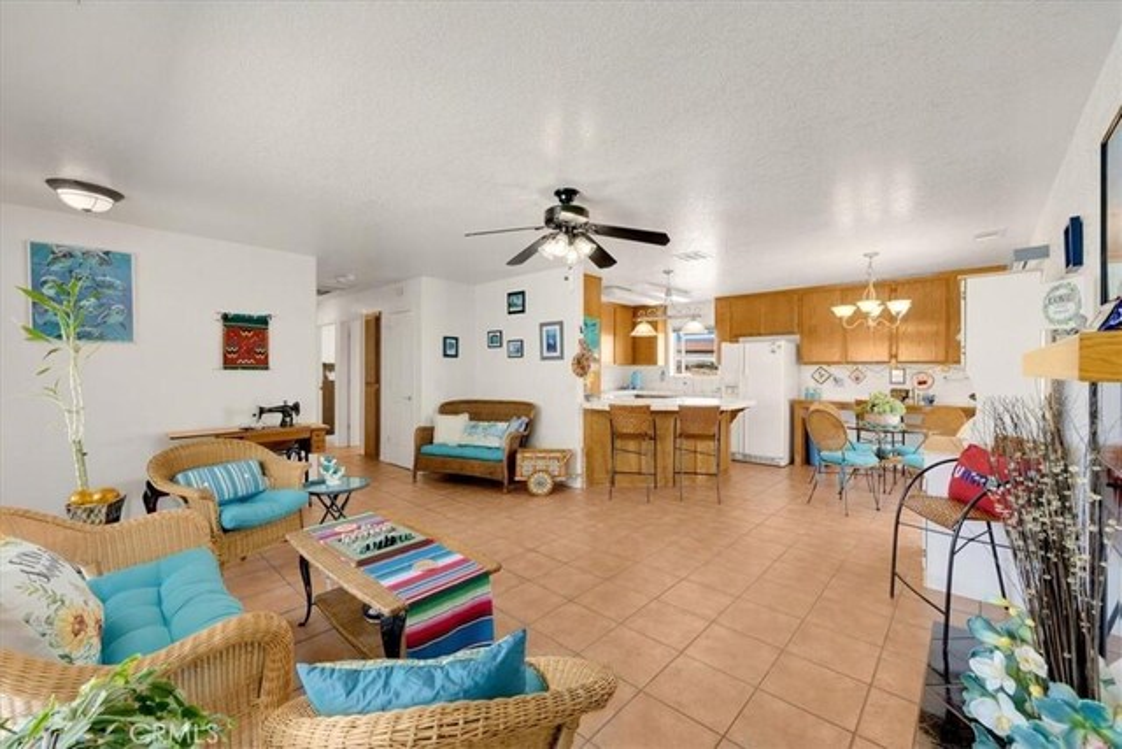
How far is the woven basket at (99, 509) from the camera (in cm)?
269.7
